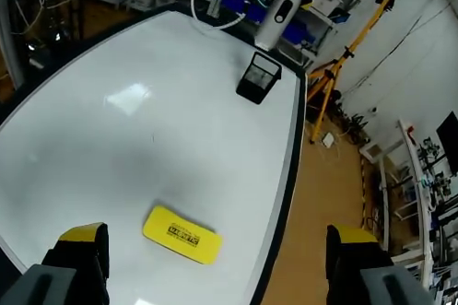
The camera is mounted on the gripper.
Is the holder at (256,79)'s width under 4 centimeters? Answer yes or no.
No
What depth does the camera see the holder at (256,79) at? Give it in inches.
Roughly 17.2 inches.
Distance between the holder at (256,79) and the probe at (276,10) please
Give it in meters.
About 0.174 meters.
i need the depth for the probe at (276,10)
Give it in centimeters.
It's about 30.7 centimeters away.
